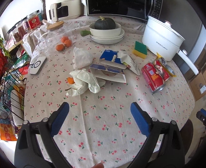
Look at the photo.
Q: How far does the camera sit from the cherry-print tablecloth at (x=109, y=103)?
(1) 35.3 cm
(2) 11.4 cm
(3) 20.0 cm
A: 3
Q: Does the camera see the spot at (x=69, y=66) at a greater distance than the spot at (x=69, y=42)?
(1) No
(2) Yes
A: 1
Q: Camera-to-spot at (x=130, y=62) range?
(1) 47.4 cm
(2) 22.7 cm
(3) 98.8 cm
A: 2
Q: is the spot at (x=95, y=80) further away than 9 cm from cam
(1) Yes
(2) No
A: 1
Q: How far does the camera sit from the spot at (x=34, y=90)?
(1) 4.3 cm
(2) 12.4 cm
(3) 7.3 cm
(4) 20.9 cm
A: 4
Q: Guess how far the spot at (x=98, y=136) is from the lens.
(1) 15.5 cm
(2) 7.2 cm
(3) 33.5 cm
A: 1
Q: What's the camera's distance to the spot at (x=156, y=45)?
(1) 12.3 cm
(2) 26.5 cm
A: 2
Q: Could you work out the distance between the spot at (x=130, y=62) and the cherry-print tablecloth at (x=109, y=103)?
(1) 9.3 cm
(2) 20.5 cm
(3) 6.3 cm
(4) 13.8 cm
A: 4
